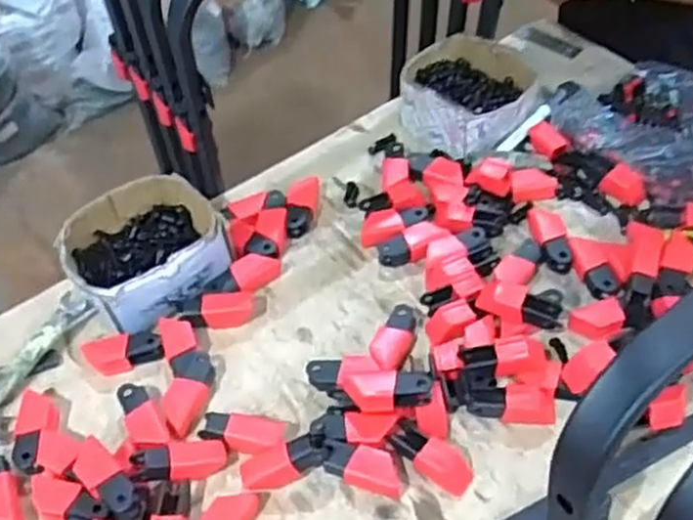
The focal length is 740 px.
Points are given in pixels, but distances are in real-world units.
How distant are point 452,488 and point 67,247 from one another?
51.0cm

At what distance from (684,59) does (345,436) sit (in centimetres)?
82.7

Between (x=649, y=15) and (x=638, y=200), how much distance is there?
34.4 cm

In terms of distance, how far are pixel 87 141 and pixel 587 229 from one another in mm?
2050

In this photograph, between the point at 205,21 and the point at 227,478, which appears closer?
the point at 227,478

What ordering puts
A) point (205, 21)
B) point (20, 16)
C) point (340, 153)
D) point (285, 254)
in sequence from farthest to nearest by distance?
point (205, 21) > point (20, 16) > point (340, 153) > point (285, 254)

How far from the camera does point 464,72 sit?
1.115 m

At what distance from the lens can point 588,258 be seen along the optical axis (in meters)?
0.878

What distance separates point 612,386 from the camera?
17.03 inches

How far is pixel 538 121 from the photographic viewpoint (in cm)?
104.4

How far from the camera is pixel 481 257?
2.904 feet

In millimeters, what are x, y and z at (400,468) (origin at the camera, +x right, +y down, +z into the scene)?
(53, 206, 732)

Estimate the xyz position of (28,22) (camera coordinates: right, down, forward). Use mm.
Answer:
(-1058, -790, 2522)

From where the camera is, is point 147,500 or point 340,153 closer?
point 147,500

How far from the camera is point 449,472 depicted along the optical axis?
71.5 centimetres

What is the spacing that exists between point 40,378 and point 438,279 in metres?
0.459

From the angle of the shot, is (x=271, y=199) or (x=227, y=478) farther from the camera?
(x=271, y=199)

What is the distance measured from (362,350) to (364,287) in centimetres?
8.9

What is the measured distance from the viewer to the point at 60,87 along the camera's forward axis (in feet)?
8.503

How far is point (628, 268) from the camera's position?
0.841 meters

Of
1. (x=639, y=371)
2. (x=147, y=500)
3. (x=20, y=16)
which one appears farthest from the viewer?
(x=20, y=16)

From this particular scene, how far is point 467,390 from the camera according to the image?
76.2cm

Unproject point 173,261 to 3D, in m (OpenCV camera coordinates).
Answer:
(-0.192, 0.002, 0.833)
